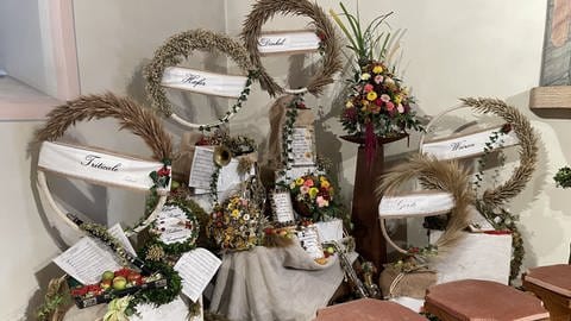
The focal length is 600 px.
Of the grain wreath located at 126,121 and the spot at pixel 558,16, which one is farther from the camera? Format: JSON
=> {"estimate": "spot at pixel 558,16"}
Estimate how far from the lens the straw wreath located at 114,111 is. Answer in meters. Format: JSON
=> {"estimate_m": 3.07}
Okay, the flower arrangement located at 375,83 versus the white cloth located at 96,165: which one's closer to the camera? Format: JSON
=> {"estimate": "white cloth"}
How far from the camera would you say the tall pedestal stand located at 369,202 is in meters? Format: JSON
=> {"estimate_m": 3.90}
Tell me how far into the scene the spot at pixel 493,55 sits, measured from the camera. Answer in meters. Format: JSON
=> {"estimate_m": 4.04}
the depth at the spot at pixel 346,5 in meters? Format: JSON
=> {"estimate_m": 4.50}
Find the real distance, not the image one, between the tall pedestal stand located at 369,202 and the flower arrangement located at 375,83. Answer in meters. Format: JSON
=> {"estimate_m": 0.77}
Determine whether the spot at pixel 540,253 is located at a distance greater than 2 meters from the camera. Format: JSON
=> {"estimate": true}
